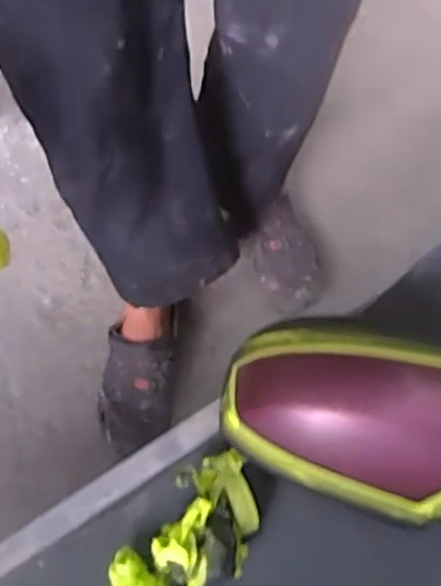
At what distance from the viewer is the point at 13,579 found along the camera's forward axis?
585 millimetres

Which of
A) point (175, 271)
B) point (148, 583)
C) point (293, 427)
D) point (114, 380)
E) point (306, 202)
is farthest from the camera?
point (306, 202)

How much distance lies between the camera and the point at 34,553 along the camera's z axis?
1.955 feet

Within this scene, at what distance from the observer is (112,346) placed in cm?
98.7

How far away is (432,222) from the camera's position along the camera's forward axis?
115.1 cm

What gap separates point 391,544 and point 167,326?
457 millimetres

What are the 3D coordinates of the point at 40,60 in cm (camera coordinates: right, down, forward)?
(-15.7, -20.2, 58.9)

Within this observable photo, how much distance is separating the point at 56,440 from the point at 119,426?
10.0 cm

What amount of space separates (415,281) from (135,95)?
0.33 metres

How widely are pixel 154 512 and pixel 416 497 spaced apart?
0.743 feet

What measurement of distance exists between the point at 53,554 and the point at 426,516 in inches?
12.40

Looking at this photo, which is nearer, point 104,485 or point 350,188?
point 104,485

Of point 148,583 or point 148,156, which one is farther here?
point 148,156

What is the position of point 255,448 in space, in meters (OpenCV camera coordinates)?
(0.029, 0.131, 0.583)

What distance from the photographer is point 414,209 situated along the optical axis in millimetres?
1171

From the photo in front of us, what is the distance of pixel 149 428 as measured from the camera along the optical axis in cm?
93.6

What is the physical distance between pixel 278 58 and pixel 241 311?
0.44 metres

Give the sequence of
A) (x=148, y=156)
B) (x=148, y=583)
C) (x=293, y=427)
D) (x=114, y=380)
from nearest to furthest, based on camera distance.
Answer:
(x=148, y=583) < (x=293, y=427) < (x=148, y=156) < (x=114, y=380)

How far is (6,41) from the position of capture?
1.907 feet

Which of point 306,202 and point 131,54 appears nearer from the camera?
point 131,54

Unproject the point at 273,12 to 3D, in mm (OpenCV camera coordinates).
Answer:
(48, -254, 622)

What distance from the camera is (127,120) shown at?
645 mm

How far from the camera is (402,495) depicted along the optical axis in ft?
1.84
